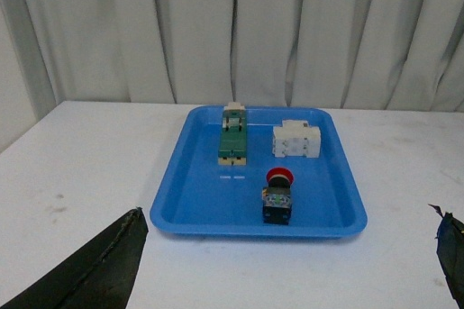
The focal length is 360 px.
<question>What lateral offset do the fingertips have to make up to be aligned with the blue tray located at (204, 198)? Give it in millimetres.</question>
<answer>76 millimeters left</answer>
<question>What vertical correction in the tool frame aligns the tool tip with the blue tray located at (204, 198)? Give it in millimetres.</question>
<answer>256 millimeters down</answer>
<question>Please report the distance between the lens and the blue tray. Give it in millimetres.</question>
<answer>502 millimeters</answer>
